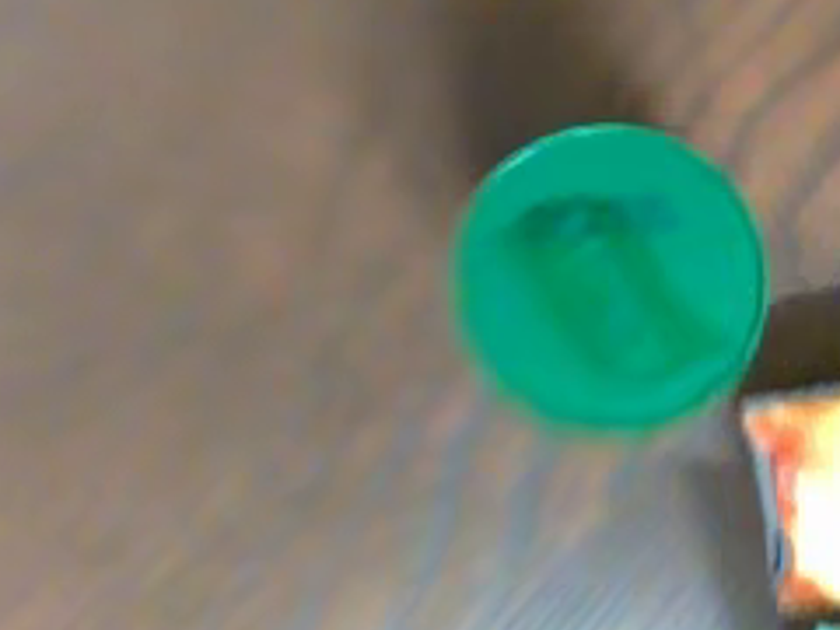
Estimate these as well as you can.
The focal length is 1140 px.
If this photo were printed as a transparency, would the green-lidded jar appear on the left or right when viewed face-down? Left
Which side of centre, right or left, is the only one the green-lidded jar is present in? Right
